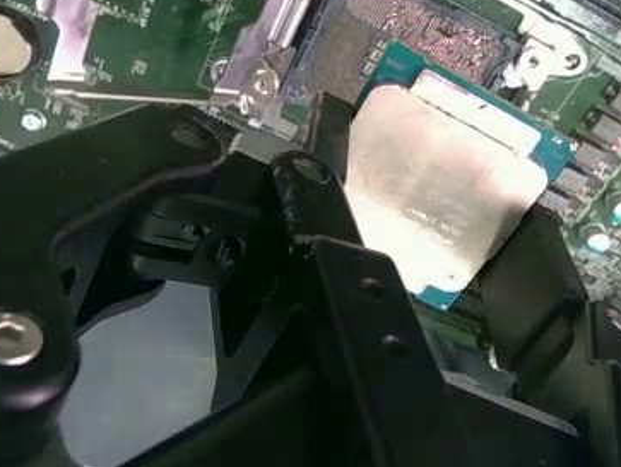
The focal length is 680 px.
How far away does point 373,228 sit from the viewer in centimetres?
15.4

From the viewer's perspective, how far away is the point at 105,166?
3.74 inches

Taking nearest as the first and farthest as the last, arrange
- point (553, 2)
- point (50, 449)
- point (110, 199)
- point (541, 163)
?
point (50, 449) → point (110, 199) → point (541, 163) → point (553, 2)

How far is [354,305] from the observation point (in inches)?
3.32

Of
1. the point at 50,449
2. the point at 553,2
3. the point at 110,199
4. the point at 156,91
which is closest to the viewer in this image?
the point at 50,449

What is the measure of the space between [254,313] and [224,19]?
0.133 meters

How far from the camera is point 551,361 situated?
11.9 cm

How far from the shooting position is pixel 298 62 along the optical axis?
211 mm

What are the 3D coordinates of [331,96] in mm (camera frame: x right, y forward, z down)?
(5, 148, -30)

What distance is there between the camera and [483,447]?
0.083 metres

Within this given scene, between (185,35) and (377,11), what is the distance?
0.201ft

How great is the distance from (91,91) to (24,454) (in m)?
0.184

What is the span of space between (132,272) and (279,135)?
130 mm

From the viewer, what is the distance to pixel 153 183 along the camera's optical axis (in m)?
0.098

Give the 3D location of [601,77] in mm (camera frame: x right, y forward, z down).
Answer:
(92, 205, -49)

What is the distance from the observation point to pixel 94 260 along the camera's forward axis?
0.311ft

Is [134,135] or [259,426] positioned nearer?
[259,426]

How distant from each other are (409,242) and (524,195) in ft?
0.092

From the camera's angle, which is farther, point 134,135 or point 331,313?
point 134,135

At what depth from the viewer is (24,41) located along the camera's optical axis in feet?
0.714

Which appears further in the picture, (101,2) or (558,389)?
(101,2)

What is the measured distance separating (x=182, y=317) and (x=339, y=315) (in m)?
0.165

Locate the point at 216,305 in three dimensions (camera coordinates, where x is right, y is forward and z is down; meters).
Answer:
(-0.015, 0.115, 0.012)
